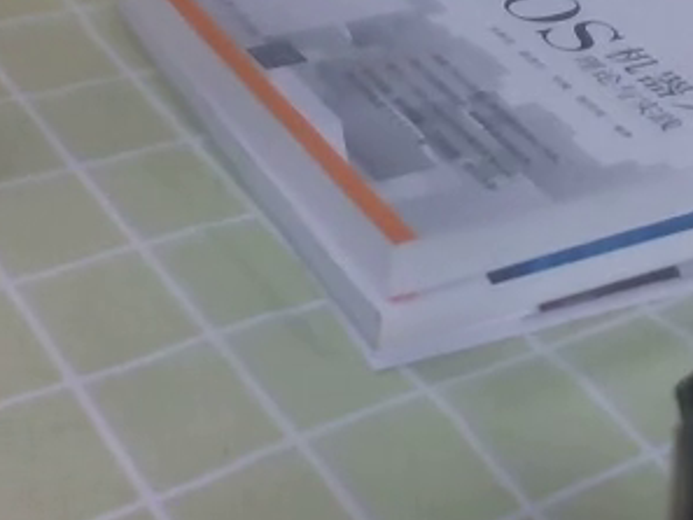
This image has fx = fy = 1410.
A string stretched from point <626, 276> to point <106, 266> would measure 15.3 centimeters.
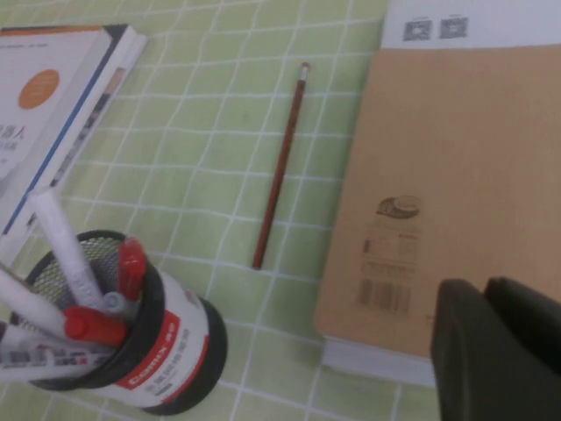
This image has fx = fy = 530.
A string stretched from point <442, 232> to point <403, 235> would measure 2.1 centimeters.
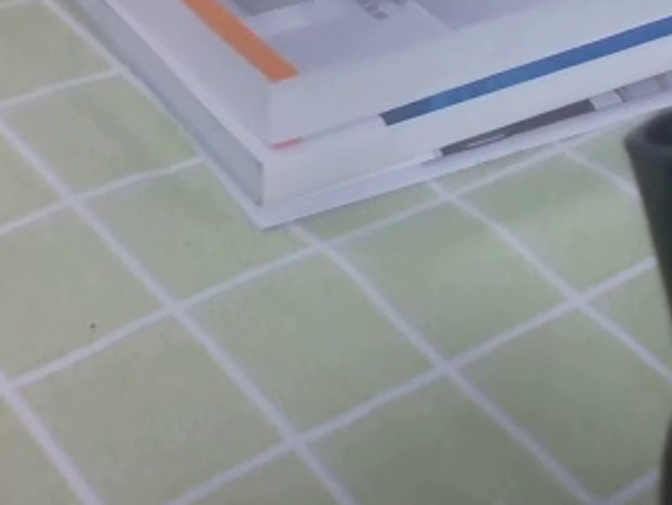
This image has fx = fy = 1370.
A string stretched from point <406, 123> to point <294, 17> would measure 3.9 centimeters.
